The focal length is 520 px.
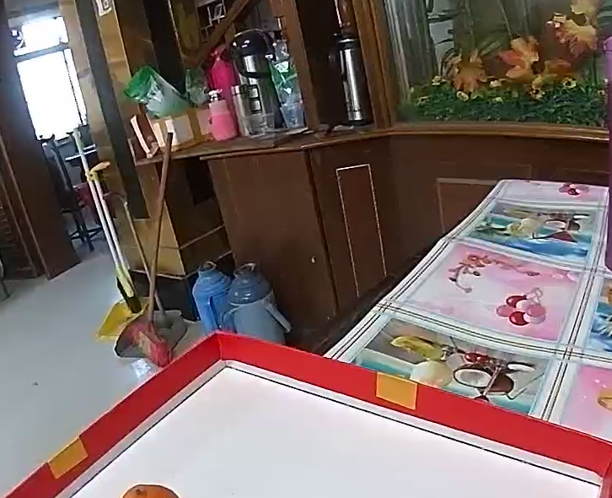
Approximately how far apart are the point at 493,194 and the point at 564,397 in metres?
0.397

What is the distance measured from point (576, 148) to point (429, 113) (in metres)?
0.442

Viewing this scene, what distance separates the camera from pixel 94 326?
246.9 cm

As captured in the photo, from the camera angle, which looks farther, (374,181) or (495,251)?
(374,181)

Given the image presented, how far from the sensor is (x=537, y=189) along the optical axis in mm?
620

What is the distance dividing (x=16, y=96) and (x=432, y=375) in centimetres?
375.9

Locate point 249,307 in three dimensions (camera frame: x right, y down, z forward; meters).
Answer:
(-0.181, 0.187, 1.664)

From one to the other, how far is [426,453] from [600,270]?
29.3cm

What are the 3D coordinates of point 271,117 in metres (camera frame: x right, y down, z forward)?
(-0.119, -0.459, 1.764)

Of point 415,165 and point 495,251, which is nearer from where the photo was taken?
point 495,251

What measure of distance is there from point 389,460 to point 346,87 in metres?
1.532

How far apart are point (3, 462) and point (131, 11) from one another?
1808mm

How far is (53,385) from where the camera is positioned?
1.989 metres

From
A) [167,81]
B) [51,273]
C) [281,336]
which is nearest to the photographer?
[281,336]

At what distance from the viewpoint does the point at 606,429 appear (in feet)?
0.817

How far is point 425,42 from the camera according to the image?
143.0cm

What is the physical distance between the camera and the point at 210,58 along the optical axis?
1.999 m

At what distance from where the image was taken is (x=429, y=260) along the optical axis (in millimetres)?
476

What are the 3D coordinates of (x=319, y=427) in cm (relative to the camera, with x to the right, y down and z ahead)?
(0.7, 10.0, 28.2)

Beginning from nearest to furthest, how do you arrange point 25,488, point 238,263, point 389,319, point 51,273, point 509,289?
point 25,488 → point 389,319 → point 509,289 → point 238,263 → point 51,273

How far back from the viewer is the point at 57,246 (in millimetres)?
3529

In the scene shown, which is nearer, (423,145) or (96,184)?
(423,145)

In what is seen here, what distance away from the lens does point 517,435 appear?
233 millimetres
